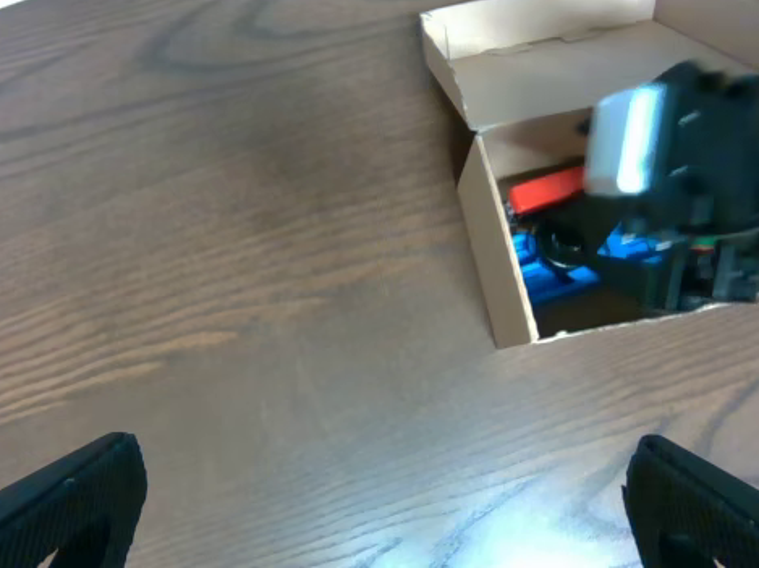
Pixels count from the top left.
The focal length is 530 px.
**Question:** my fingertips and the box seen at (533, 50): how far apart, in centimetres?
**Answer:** 40.7

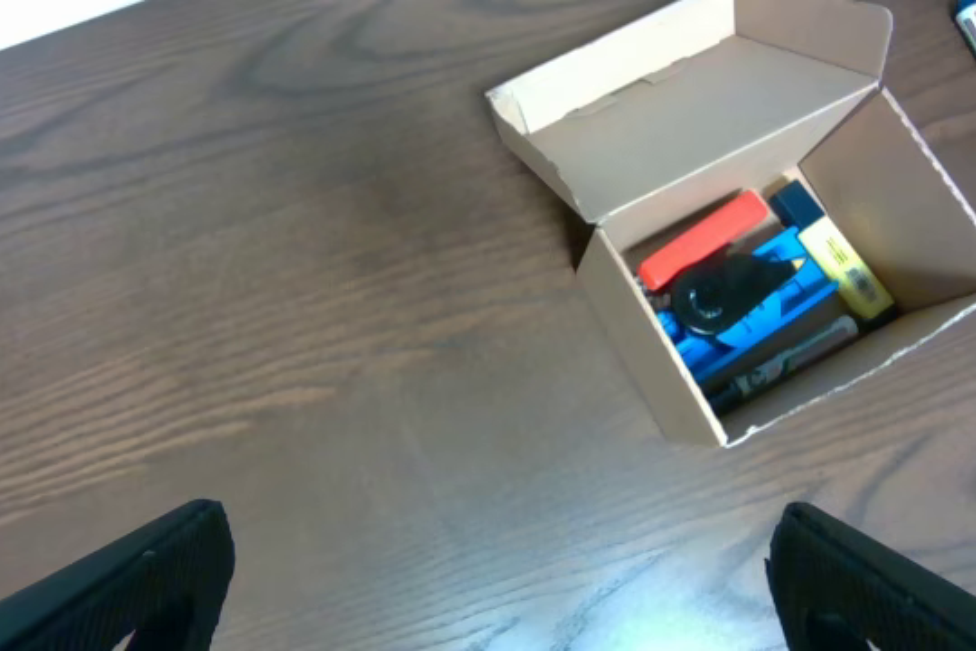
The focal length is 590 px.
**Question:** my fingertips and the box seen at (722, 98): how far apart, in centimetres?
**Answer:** 36.2

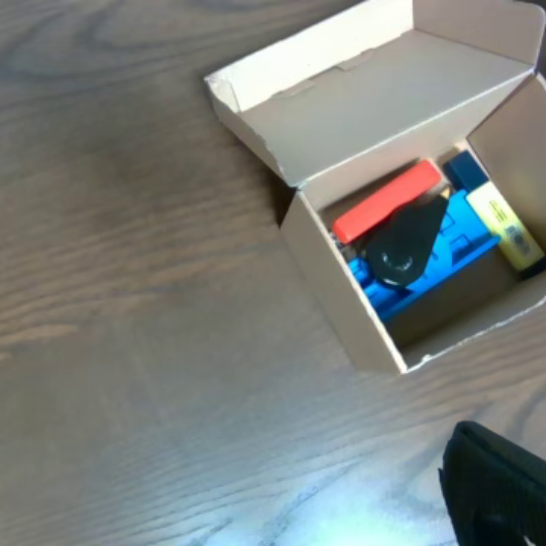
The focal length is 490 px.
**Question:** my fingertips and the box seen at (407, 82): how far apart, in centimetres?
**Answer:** 36.3

